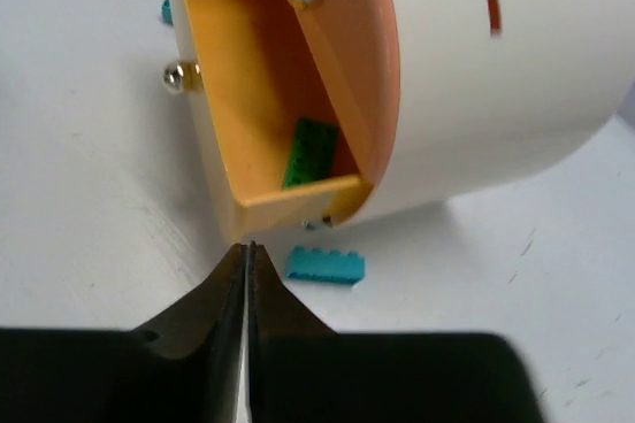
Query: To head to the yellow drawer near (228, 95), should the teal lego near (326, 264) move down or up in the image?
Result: up
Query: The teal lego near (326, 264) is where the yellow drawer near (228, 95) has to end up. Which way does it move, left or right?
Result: right
